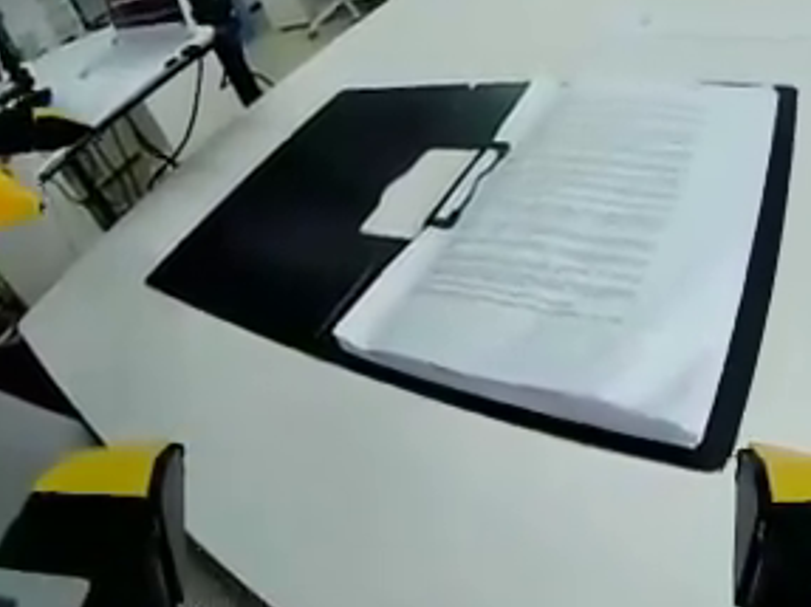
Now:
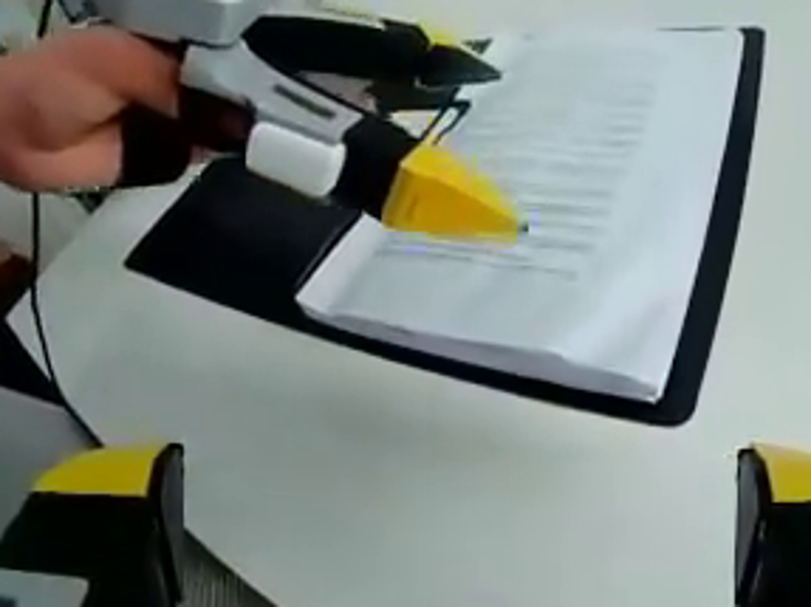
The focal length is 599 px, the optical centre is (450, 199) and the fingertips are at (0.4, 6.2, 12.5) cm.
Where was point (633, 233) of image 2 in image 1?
[674, 282]
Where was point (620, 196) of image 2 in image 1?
[660, 246]
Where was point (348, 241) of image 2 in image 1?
[386, 278]
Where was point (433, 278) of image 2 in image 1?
[474, 318]
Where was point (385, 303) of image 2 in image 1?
[425, 341]
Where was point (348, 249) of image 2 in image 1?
[386, 286]
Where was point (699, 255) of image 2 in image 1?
[737, 304]
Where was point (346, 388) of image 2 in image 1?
[375, 418]
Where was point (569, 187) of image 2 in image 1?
[609, 236]
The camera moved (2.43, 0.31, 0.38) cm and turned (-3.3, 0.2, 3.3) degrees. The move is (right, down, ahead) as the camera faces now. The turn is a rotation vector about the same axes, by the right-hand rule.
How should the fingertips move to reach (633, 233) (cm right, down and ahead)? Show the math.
Match in image 1: (674, 282)
Lens distortion: too large to triangulate
Depth ~ 29.1 cm
Right of the camera ~ 9.2 cm
Down from the camera ~ 1.7 cm
From the fingertips = (right, down, depth) - fingertips = (9.2, 1.7, 29.1) - (0.4, 6.2, 12.5) = (8.8, -4.5, 16.6) cm
Between the fingers? no
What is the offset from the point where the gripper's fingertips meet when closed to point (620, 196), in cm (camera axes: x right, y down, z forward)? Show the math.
Match in image 1: (660, 246)
Lens distortion: too large to triangulate
Depth ~ 31.7 cm
Right of the camera ~ 9.2 cm
Down from the camera ~ -0.2 cm
From the fingertips = (right, down, depth) - fingertips = (9.2, -0.2, 31.7) - (0.4, 6.2, 12.5) = (8.8, -6.4, 19.2) cm
Between the fingers? no
